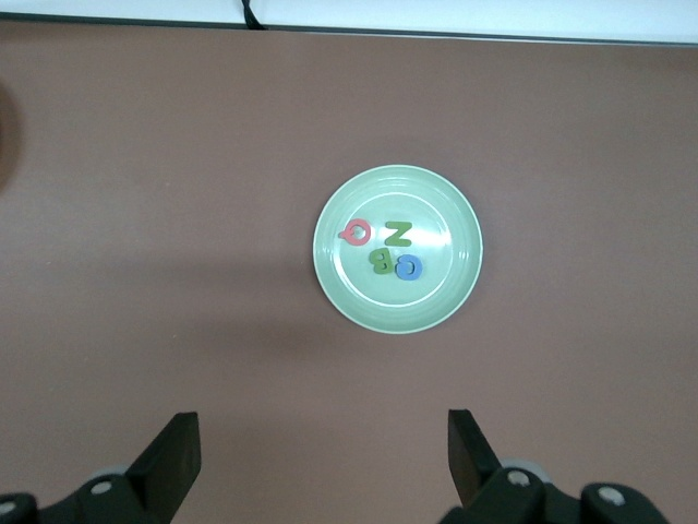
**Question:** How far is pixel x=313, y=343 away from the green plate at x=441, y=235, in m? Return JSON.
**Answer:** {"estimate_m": 0.204}

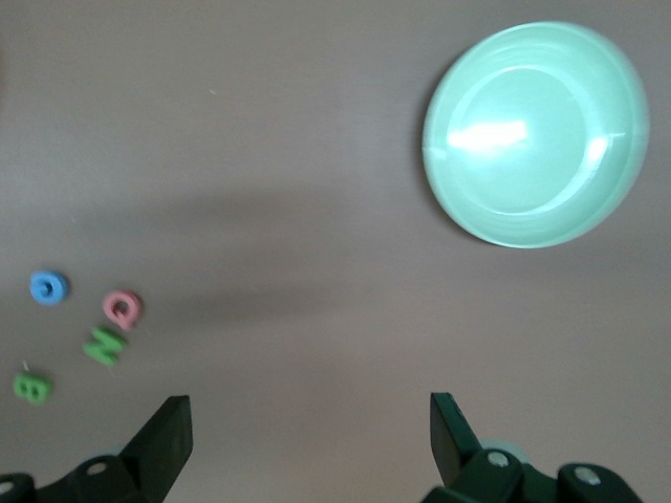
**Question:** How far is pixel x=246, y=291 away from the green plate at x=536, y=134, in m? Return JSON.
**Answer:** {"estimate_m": 0.320}

